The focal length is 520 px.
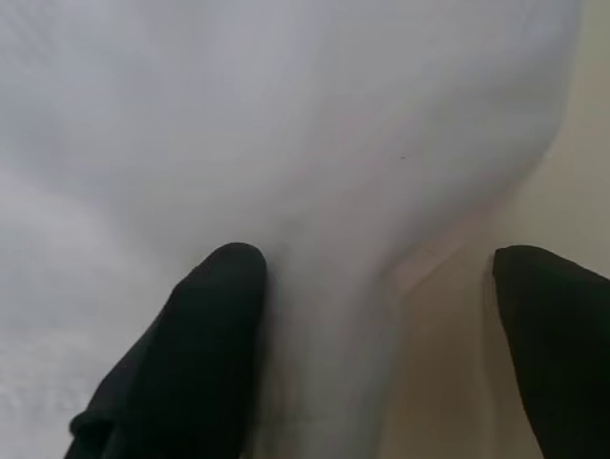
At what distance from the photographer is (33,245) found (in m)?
0.11

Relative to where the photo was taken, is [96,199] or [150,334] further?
[96,199]

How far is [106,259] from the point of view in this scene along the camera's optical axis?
0.345 feet

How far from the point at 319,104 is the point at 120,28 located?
0.05 m

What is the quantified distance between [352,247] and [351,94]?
28 millimetres

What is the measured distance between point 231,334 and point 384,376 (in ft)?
0.09

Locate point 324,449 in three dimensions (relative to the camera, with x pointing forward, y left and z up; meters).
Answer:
(0.079, -0.003, -0.034)

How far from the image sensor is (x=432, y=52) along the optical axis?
89 millimetres

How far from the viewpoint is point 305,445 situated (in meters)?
0.08

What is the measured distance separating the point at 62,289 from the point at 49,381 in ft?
0.06

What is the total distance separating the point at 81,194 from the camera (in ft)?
0.35

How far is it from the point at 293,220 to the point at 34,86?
0.06 meters

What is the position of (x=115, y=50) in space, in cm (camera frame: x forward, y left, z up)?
(10.8, 3.9, 3.7)

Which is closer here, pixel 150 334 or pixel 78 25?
pixel 150 334

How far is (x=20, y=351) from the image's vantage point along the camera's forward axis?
0.10 m

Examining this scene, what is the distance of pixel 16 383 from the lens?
105mm

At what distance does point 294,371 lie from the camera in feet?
0.28

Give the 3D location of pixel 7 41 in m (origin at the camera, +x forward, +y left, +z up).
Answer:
(0.113, 0.063, 0.040)

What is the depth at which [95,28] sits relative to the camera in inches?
4.31

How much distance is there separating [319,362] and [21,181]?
0.07 meters
